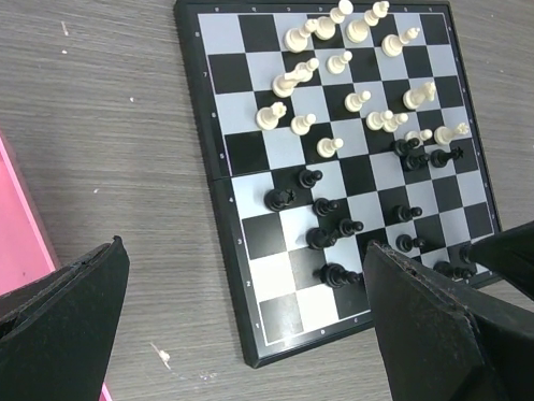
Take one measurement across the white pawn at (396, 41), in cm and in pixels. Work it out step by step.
Physical size ≈ 2.9 cm
Opposite edges: (385, 53), (410, 28)
Size in pixels = sqrt((410 - 385)^2 + (53 - 28)^2) = 35 px
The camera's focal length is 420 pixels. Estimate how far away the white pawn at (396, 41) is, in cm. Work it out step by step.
Distance = focal length * physical size / size in pixels = 420 * 2.9 / 35 = 34.8 cm
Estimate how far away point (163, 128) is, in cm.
31.7
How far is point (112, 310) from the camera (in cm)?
13.3
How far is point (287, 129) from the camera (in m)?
0.34
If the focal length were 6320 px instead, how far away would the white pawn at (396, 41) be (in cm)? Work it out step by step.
Distance = focal length * physical size / size in pixels = 6320 * 2.9 / 35 = 523.7 cm
